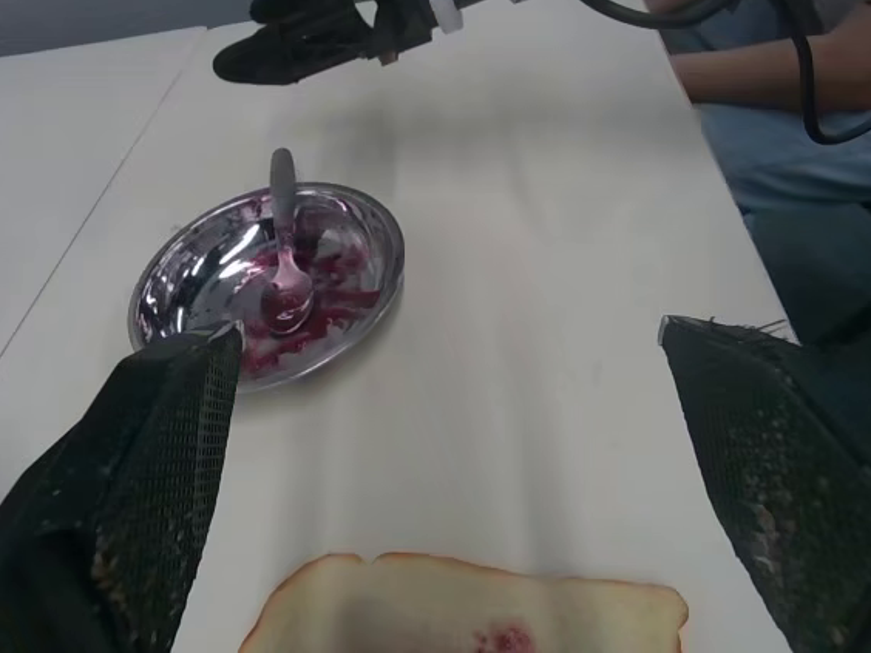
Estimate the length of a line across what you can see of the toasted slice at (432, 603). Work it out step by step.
Actual size: about 13.4 cm
Endpoints: (266, 603), (684, 603)
Size in the image = 684 - 266 = 418 px
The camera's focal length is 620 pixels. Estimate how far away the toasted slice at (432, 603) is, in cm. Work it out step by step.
Distance from the camera = focal length * actual size / size in the image = 620 * 13.4 / 418 = 19.9 cm
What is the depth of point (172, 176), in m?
0.428
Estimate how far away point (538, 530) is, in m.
0.214
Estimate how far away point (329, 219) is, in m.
0.331
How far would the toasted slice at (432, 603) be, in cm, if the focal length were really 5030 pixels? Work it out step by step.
Distance from the camera = focal length * actual size / size in the image = 5030 * 13.4 / 418 = 161.2 cm
